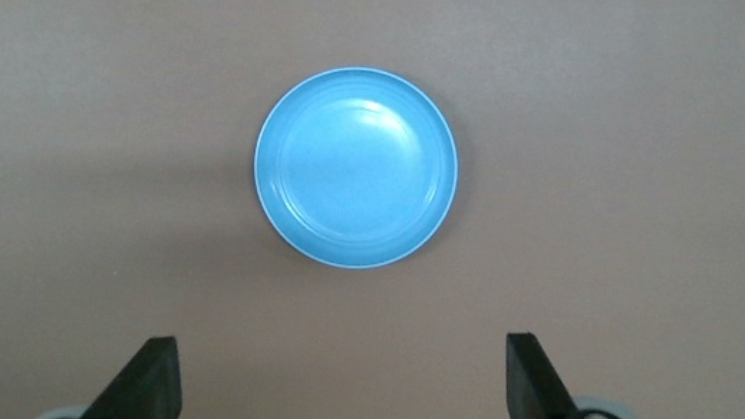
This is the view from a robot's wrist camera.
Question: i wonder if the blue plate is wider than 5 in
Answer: Yes

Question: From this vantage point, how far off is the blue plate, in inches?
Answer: 21.9 in

